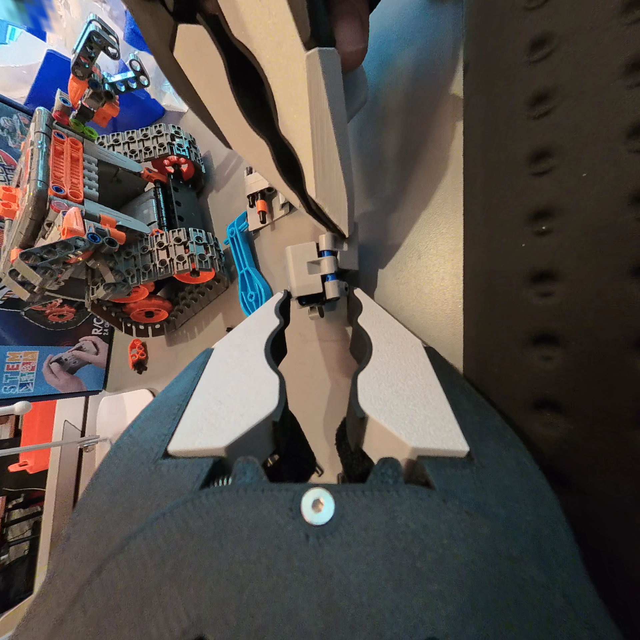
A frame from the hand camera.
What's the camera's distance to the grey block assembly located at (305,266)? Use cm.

12.7 cm

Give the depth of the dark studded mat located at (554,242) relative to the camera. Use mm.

91 mm

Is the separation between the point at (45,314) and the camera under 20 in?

Yes

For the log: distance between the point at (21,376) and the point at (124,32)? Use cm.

38.9 cm

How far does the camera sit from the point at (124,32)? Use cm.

28.3 cm

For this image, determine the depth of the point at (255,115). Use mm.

112 mm

